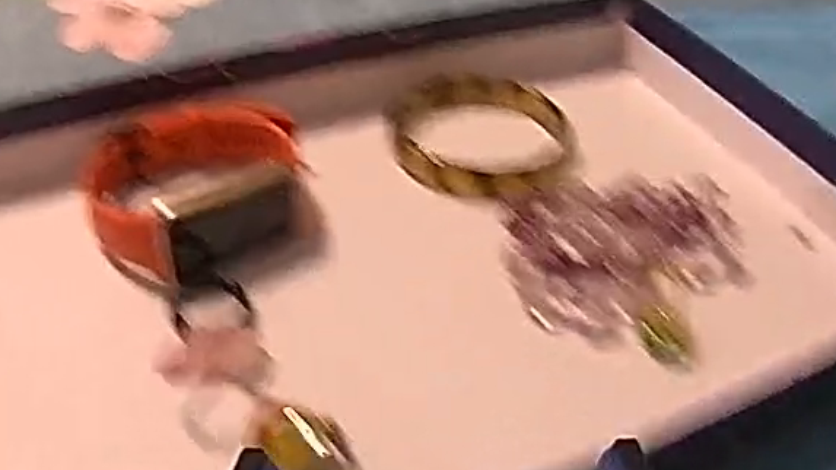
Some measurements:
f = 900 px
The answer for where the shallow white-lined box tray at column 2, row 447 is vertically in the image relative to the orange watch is down.
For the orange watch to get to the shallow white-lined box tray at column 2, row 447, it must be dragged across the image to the left.
